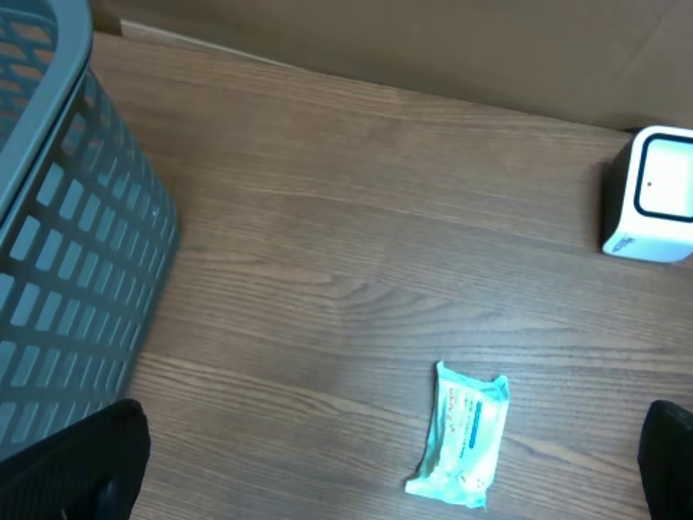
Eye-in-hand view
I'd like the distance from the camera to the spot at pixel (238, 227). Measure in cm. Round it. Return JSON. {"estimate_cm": 54}
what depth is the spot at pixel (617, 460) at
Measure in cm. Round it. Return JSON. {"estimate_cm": 44}
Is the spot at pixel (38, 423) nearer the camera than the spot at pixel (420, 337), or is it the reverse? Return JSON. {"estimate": "spot at pixel (38, 423)"}
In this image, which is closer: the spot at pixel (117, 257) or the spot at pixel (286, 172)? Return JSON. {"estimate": "spot at pixel (117, 257)"}
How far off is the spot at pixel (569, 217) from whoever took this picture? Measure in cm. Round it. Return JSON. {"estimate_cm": 52}
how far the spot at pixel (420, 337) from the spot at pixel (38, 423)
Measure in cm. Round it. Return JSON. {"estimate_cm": 33}
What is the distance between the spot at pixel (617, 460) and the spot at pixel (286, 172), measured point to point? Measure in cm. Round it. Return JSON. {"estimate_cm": 47}
